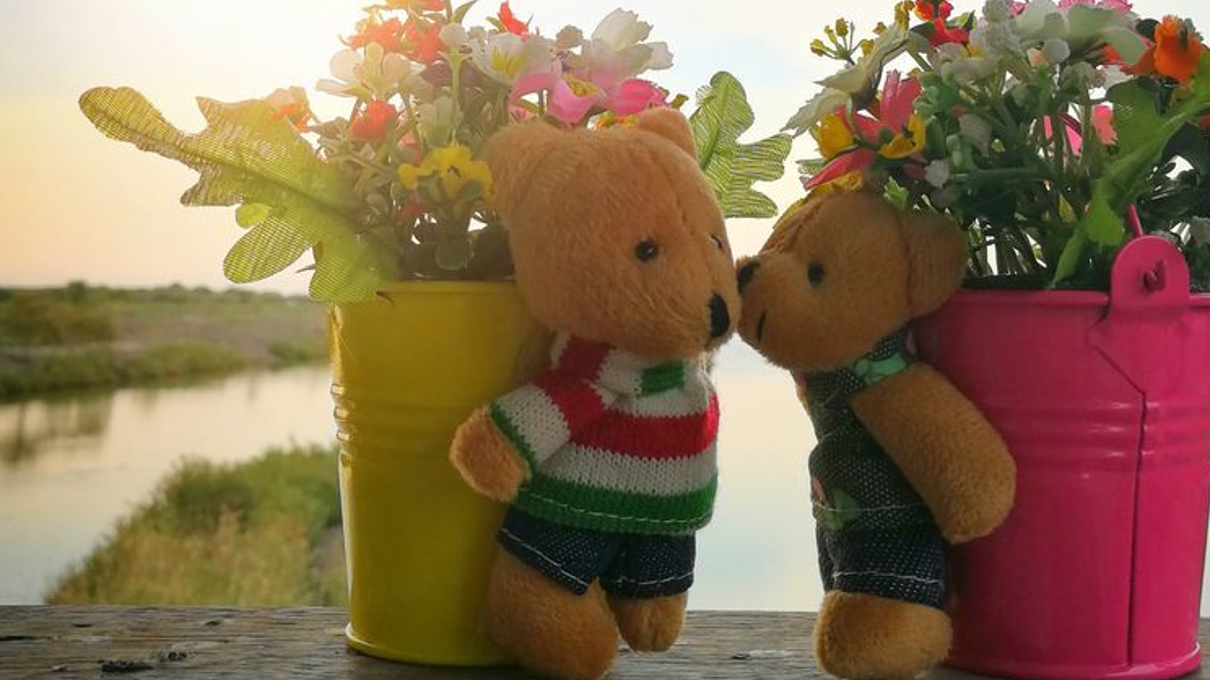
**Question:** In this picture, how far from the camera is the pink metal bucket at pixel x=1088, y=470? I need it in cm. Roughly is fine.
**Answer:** It's about 47 cm away.

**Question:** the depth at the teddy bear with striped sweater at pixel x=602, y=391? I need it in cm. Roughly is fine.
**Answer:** It's roughly 46 cm from the lens.

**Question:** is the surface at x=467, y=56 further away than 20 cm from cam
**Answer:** yes

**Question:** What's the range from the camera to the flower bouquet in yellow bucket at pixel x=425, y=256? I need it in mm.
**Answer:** About 491 mm.

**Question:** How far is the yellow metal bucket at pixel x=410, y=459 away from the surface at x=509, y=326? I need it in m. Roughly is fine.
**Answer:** Around 0.04 m, point to point.

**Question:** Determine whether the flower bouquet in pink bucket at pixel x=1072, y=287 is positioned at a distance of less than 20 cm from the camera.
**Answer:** no

